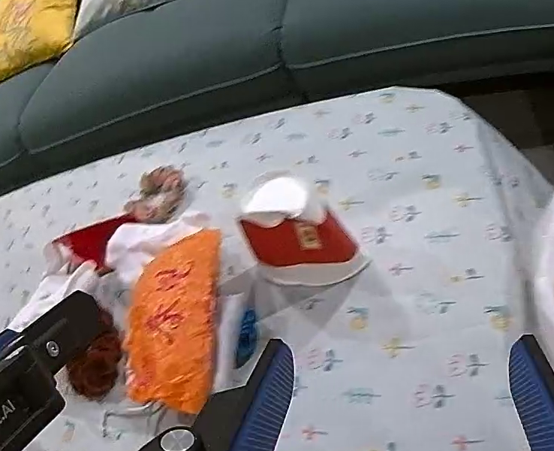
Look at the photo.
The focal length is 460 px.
Is the surface at 155,393 in excess of 69 cm from the lens?
a. No
b. Yes
Answer: a
i need the depth for the surface at 344,65
a. 21.9 cm
b. 81.4 cm
c. 42.2 cm
Answer: b
Can you tell how far the surface at 474,418 is from the camera?
a. 76.4 cm
b. 135.0 cm
c. 43.2 cm
d. 24.5 cm
Answer: d
In this picture, how far from the camera is the surface at 366,226?
a. 20.3 cm
b. 11.2 cm
c. 36.7 cm
d. 6.2 cm
Answer: c
Distance from the surface at 474,418 to the surface at 186,183?
a. 35.0 cm
b. 3.7 cm
c. 7.8 cm
d. 16.5 cm
Answer: a
Is the surface at 463,409 more distant from the camera than 14 cm?
a. No
b. Yes
Answer: b
